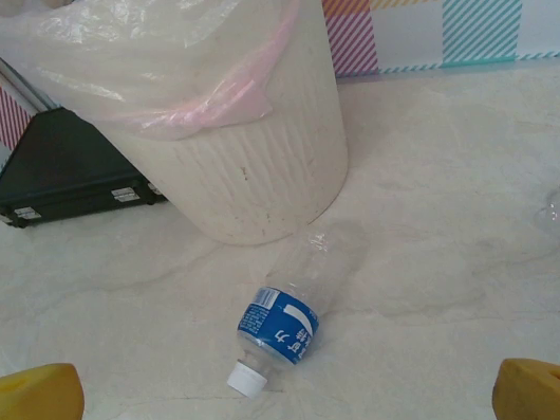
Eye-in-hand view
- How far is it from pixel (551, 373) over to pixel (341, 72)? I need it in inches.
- 24 in
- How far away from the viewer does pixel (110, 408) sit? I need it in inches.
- 16 in
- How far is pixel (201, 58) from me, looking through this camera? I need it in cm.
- 27 cm
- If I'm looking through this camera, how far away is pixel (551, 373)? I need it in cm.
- 8 cm
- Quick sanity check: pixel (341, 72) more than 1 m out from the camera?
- no
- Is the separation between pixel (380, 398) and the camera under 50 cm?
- yes
